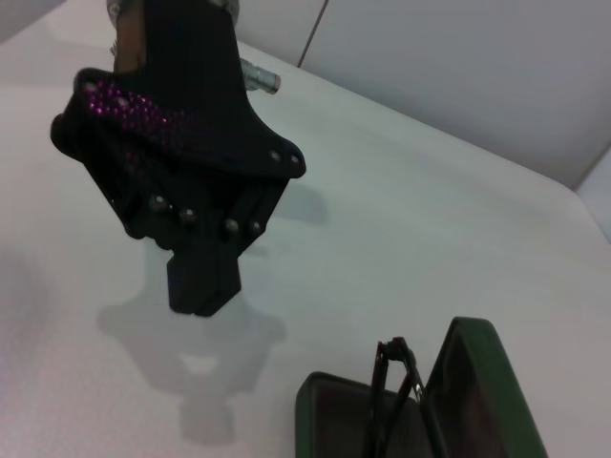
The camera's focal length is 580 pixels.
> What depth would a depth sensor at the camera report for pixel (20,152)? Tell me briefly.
Roughly 0.386 meters.
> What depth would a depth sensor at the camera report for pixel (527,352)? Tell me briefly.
Roughly 0.467 meters.
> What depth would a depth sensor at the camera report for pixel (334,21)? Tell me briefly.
Roughly 0.677 meters.
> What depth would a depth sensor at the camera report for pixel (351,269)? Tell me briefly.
Roughly 0.451 meters.
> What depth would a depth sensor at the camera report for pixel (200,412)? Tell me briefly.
Roughly 0.296 meters.
